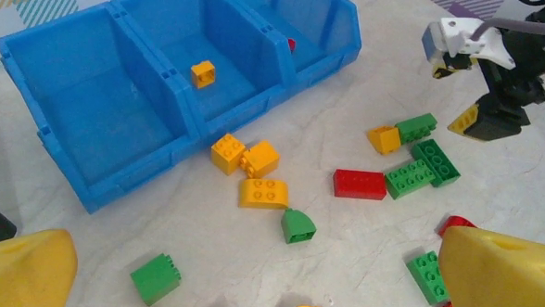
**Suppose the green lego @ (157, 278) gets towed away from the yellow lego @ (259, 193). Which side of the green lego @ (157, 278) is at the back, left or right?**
Right.

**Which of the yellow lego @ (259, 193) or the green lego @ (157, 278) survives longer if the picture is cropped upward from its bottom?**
The yellow lego.

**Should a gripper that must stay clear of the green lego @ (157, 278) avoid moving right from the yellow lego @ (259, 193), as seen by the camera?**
No.

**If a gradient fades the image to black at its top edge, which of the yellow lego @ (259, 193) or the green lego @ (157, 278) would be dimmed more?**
The yellow lego.

